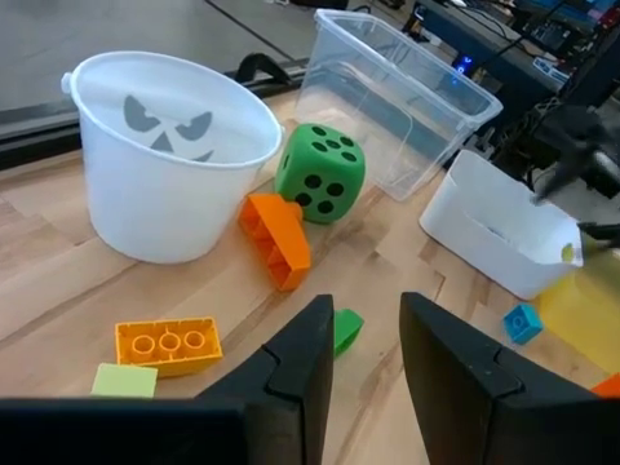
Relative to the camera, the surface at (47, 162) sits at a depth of 378 mm.
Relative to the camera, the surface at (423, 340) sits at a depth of 84 mm.
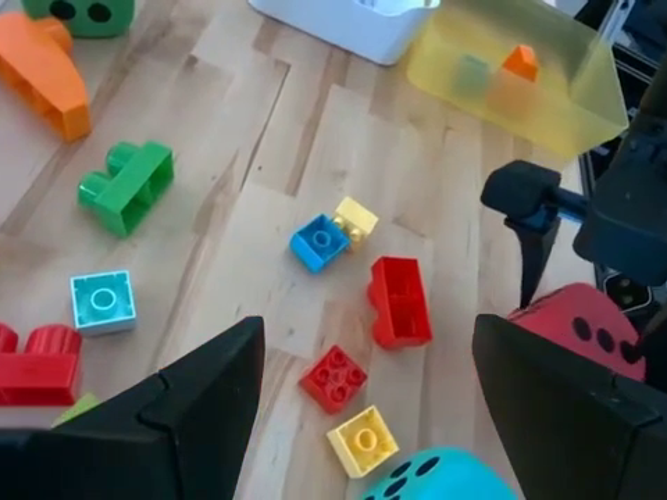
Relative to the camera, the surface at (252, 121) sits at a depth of 399 mm.
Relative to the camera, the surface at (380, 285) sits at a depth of 328 mm.
